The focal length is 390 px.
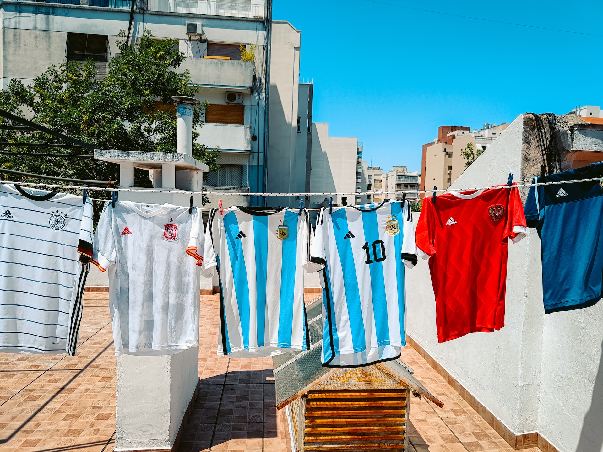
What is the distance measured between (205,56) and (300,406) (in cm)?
1787

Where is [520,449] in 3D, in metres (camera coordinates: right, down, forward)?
(2.70, 2.76, 4.77)

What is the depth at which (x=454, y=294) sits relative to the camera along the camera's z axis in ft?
12.0

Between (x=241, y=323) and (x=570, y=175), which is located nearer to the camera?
(x=570, y=175)

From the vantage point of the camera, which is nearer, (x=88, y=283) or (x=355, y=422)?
(x=355, y=422)

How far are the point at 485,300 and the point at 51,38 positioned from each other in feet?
65.9

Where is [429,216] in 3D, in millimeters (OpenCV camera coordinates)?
(1197, -86, 3607)

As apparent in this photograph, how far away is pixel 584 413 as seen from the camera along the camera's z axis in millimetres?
4129

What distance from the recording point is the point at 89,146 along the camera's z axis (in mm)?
4750

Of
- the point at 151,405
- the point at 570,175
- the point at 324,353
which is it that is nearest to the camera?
the point at 570,175

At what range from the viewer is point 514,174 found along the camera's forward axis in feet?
15.6

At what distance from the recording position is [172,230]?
3.61 m

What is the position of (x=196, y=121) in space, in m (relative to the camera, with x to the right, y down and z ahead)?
(-3.41, -3.40, 12.53)

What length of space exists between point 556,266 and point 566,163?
232cm

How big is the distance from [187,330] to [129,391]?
1.27m

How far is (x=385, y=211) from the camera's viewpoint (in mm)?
3676

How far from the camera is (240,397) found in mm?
6008

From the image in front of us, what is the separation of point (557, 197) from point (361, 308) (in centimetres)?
189

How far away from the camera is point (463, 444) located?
192 inches

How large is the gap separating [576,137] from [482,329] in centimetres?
277

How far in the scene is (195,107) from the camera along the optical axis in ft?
43.8

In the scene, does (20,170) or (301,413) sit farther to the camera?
(20,170)

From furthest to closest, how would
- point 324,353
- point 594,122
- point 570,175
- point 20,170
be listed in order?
point 20,170 → point 594,122 → point 324,353 → point 570,175
